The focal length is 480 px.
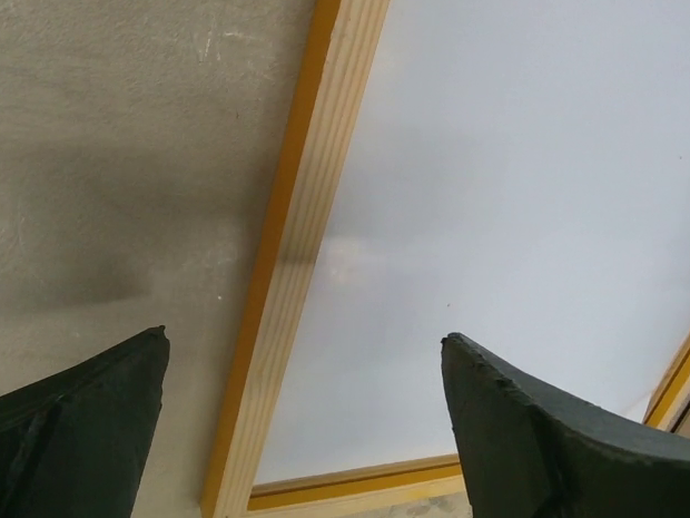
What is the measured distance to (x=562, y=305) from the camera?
0.873 ft

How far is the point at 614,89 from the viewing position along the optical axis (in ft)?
0.701

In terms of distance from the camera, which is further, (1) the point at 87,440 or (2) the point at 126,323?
(2) the point at 126,323

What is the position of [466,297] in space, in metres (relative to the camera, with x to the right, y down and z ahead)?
(0.058, 0.019, 0.230)

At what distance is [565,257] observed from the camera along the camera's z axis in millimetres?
249

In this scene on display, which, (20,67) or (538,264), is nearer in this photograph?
(20,67)

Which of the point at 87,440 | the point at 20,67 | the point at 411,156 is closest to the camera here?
the point at 87,440

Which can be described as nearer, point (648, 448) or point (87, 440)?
point (648, 448)

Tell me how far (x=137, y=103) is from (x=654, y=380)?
387 millimetres

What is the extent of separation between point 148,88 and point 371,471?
8.46 inches

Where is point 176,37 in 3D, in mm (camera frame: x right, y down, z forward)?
(-48, -63, 134)

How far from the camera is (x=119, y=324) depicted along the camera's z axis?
16.2cm

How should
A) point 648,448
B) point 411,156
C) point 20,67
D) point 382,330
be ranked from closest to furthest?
point 648,448, point 20,67, point 411,156, point 382,330

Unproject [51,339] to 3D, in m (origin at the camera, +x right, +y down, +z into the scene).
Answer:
(-0.097, 0.027, 0.154)

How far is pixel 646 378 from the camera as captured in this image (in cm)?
34.8

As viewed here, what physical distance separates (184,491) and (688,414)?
1.366 ft

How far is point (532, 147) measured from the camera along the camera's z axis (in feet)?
0.682

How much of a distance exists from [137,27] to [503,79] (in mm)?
132

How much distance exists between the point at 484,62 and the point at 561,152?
63 mm

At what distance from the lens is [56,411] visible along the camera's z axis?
0.083 metres

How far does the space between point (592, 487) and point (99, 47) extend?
147 mm

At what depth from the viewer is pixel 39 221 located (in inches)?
5.44

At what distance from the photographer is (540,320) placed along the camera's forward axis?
0.862 ft
